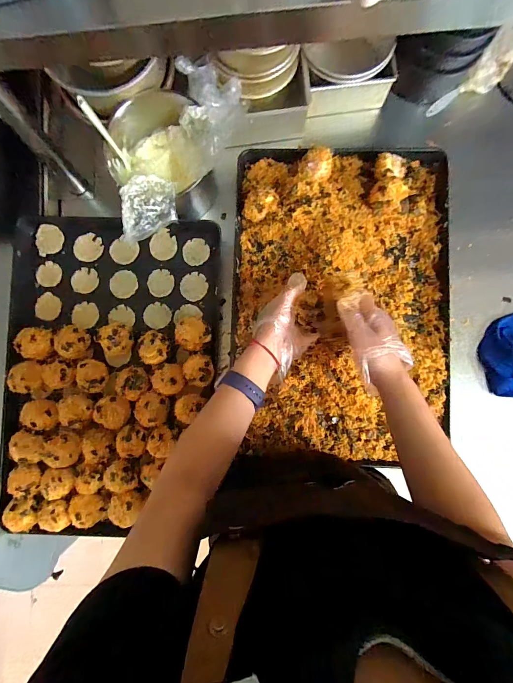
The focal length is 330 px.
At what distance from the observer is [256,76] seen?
0.636 meters

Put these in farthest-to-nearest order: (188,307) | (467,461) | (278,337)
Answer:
(467,461)
(188,307)
(278,337)

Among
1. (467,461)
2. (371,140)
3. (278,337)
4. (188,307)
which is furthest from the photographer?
(467,461)

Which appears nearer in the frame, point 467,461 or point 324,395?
point 324,395

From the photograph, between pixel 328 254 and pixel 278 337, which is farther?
pixel 328 254

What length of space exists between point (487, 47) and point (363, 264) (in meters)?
0.444

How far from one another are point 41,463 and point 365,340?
1.977 feet

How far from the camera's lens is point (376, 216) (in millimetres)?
663

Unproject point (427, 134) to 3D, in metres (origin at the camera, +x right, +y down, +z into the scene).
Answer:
(0.363, -0.439, 0.758)

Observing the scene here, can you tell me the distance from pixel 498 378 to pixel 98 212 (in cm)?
89.6

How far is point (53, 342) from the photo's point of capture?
23.87 inches

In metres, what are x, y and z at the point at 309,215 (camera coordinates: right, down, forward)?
(0.093, -0.223, 0.616)

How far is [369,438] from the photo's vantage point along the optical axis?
59.4 centimetres

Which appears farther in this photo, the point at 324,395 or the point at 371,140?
the point at 371,140

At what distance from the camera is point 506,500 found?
5.992 ft

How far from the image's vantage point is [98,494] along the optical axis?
58.5 centimetres

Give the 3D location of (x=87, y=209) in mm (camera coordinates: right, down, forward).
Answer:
(-380, -292, 747)

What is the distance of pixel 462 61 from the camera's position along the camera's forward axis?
0.671 metres

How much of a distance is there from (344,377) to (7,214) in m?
0.705

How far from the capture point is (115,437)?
0.586 metres

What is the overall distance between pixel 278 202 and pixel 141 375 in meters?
0.407

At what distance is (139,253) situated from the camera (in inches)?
26.20

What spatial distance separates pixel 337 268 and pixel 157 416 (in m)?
0.423
